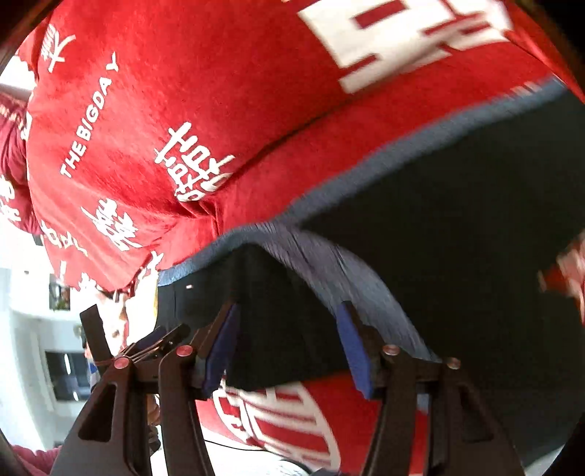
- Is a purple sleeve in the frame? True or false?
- False
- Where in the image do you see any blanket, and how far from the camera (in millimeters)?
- x=146, y=110, 238 millimetres
